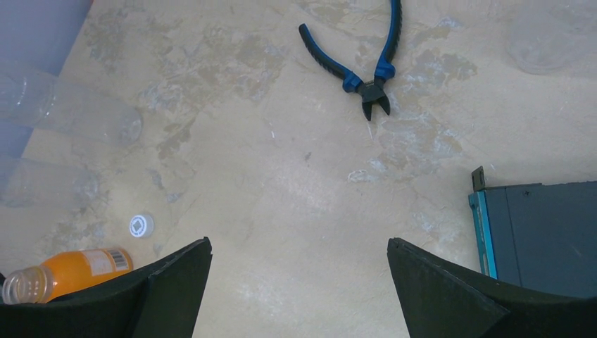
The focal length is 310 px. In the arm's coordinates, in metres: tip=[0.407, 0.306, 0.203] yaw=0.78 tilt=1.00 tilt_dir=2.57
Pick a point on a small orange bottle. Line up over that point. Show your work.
Small orange bottle: pixel (70, 272)
Spot straight below the gripper: (358, 246)
Gap right in the image ≈ -0.306 m
Gap up in the image ≈ -0.026 m
Image right, in the arm's axes = (cos(yaw), sin(yaw)) = (cos(0.78), sin(0.78)) = (0.711, 0.703)
Image up, in the arm's axes = (-sin(yaw), cos(yaw)) = (-0.703, 0.711)
Move = gap right × image right + gap up × image up = -0.306 × (0.711, 0.703) + (-0.026) × (-0.703, 0.711) = (-0.199, -0.234) m
New position = tip + move = (0.407, 0.306) + (-0.199, -0.234) = (0.208, 0.072) m
Distance to move = √((-0.199)² + (-0.234)²) = 0.307 m
Lined up before the move (within 0.02 m)? 0.307 ≥ 0.02, so no
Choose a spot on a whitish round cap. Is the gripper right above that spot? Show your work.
Whitish round cap: pixel (141, 225)
Spot straight below the gripper: (358, 246)
Gap right in the image ≈ -0.285 m
Gap up in the image ≈ 0.027 m
Image right, in the arm's axes = (cos(yaw), sin(yaw)) = (cos(0.78), sin(0.78)) = (0.711, 0.703)
Image up, in the arm's axes = (-sin(yaw), cos(yaw)) = (-0.703, 0.711)
Move = gap right × image right + gap up × image up = -0.285 × (0.711, 0.703) + 0.027 × (-0.703, 0.711) = (-0.222, -0.181) m
New position = tip + move = (0.407, 0.306) + (-0.222, -0.181) = (0.185, 0.125) m
Distance to move = √((-0.222)² + (-0.181)²) = 0.286 m
Lined up (within 0.02 m)? 0.286 ≥ 0.02, so no
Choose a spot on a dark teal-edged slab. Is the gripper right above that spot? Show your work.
Dark teal-edged slab: pixel (541, 232)
Spot straight below the gripper: (358, 246)
Gap right in the image ≈ 0.150 m
Gap up in the image ≈ 0.008 m
Image right, in the arm's axes = (cos(yaw), sin(yaw)) = (cos(0.78), sin(0.78)) = (0.711, 0.703)
Image up, in the arm's axes = (-sin(yaw), cos(yaw)) = (-0.703, 0.711)
Move = gap right × image right + gap up × image up = 0.150 × (0.711, 0.703) + 0.008 × (-0.703, 0.711) = (0.101, 0.111) m
New position = tip + move = (0.407, 0.306) + (0.101, 0.111) = (0.508, 0.417) m
Distance to move = √(0.101² + 0.111²) = 0.150 m
Lined up (within 0.02 m)? 0.150 ≥ 0.02, so no
